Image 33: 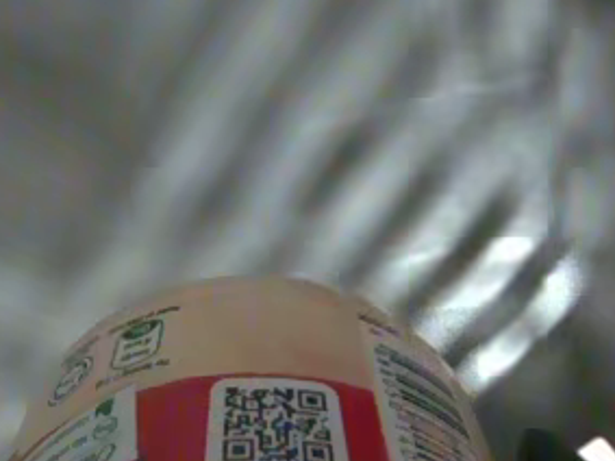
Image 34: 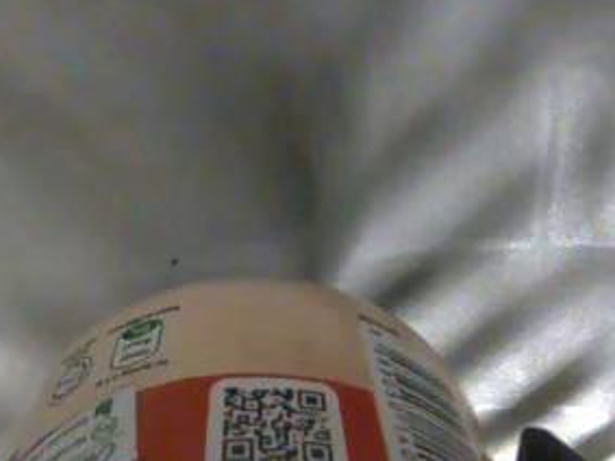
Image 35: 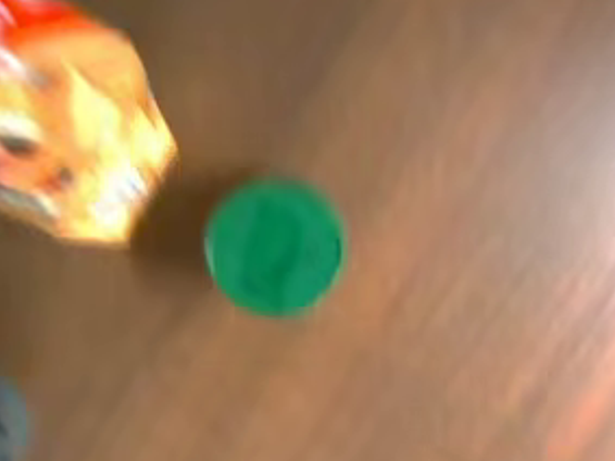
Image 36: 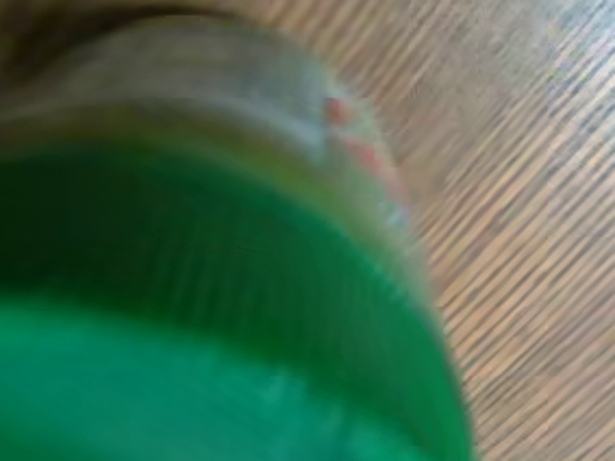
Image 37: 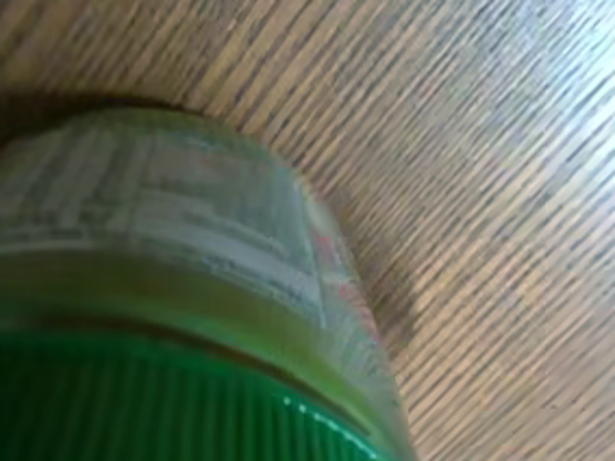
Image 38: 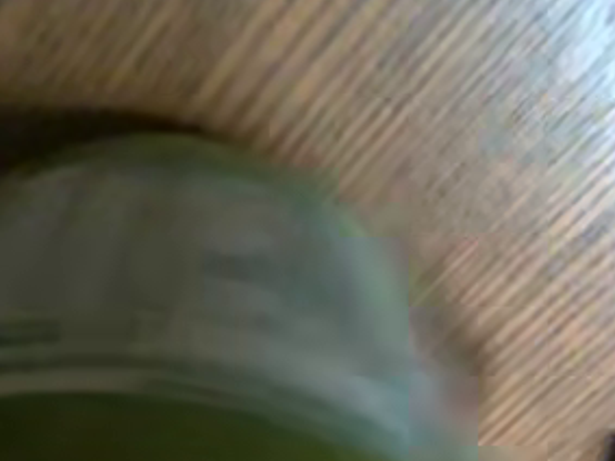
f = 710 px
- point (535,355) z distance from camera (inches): 4.3
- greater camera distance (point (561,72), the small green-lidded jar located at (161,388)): point (561,72)
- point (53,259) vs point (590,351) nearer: point (53,259)
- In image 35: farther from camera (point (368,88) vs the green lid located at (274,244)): point (368,88)
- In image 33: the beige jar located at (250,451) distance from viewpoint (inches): 2.5
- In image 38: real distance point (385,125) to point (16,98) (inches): 1.8
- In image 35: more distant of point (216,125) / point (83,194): point (216,125)
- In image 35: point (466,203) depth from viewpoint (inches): 16.1
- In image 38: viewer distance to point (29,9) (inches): 3.1
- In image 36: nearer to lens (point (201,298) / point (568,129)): point (201,298)
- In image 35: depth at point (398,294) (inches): 16.4
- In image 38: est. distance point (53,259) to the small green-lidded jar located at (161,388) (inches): 0.8
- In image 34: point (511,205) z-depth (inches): 5.0
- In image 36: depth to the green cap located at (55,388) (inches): 1.6
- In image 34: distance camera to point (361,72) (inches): 4.5
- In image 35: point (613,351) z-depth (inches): 16.1
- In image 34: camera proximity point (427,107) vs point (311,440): point (311,440)
